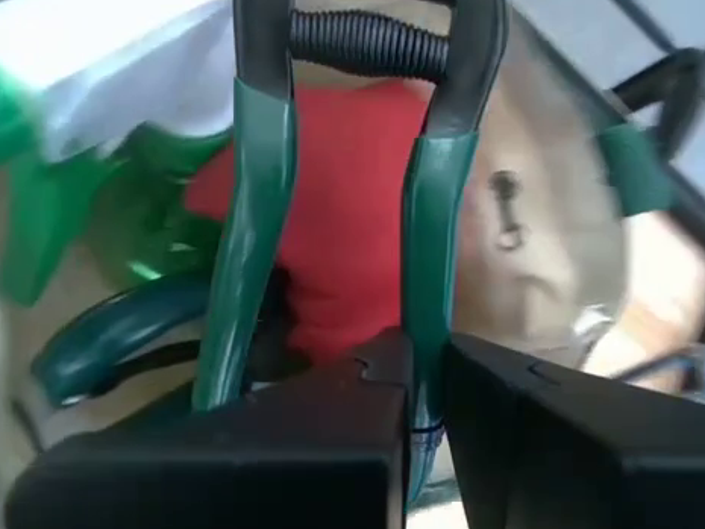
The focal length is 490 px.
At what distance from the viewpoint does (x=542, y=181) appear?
14.9cm

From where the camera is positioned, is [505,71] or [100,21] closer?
[100,21]

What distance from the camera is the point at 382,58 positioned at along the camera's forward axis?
8.3 cm

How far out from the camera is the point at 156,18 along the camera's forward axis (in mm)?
85

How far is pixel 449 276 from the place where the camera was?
0.299ft

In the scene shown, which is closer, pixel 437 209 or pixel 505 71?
pixel 437 209

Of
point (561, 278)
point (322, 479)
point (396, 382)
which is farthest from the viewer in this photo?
point (561, 278)

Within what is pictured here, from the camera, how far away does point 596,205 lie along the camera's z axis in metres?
0.139

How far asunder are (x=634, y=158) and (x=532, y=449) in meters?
0.113

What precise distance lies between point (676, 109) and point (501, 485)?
13.00 inches

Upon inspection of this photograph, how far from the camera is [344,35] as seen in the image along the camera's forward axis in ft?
0.270

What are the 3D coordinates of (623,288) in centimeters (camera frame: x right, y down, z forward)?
(7.7, 0.7, 13.5)

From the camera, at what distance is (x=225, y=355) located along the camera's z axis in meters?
0.091

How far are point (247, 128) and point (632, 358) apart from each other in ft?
1.019

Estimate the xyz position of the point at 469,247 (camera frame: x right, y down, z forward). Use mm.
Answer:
(40, -6, 166)

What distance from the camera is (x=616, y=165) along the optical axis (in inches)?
5.40

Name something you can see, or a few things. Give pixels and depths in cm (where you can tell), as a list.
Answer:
- black spring (370, 44): 8.2 cm
- red glove (341, 235)

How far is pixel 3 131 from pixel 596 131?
138mm
